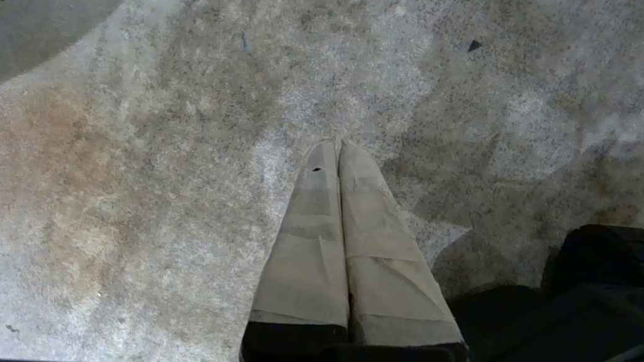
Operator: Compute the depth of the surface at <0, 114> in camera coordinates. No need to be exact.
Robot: Roughly 45 cm.
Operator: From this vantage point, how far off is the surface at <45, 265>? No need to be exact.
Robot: 51 cm, roughly.
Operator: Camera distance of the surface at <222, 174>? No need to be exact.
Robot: 47 cm from the camera.
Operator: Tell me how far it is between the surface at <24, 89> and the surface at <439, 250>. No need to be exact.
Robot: About 53 cm apart.
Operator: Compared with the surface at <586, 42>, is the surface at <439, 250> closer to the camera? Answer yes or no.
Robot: no
